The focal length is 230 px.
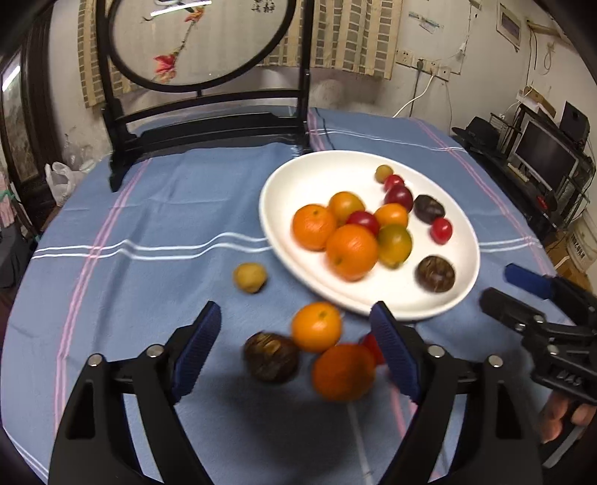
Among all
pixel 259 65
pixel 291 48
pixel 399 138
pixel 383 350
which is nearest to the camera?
pixel 383 350

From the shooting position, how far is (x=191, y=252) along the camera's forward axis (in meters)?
0.221

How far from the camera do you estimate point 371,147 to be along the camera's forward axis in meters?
0.407

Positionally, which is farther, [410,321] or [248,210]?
[248,210]

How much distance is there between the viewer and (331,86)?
860mm

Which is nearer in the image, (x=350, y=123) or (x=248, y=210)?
(x=248, y=210)

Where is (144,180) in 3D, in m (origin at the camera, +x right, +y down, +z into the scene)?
(-0.242, -0.105, 0.302)

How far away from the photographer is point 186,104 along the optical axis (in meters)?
0.290

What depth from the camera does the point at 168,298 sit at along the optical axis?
183mm

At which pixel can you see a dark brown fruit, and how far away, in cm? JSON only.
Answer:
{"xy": [271, 357], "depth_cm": 14.2}

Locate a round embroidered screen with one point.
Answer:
(202, 37)

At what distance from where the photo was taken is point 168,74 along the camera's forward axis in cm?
24.1

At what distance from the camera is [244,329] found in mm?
173

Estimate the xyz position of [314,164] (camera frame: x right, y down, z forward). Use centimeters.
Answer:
(2.6, -10.8, 29.4)

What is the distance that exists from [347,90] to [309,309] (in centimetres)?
107.5

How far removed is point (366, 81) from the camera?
0.833 metres

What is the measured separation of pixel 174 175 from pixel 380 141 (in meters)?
0.404

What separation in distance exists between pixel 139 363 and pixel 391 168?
1.128ft

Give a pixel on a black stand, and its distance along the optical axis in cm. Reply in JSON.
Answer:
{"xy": [209, 127], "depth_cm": 33.1}

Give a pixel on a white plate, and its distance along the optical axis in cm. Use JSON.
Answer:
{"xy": [284, 179], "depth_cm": 26.3}

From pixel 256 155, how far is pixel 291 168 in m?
0.116
